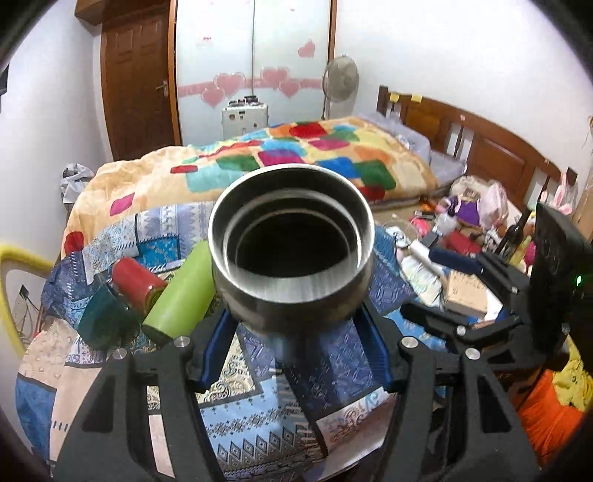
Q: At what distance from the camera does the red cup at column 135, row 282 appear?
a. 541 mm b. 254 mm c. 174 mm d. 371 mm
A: b
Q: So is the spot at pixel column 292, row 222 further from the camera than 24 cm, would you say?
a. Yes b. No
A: b
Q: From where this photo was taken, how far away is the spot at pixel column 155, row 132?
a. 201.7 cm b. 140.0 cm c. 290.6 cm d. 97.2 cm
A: a
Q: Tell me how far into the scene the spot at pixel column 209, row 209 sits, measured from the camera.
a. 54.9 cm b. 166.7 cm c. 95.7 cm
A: a
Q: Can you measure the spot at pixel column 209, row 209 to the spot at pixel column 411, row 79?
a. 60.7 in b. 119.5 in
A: a
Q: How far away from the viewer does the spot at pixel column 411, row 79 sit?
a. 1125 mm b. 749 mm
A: a
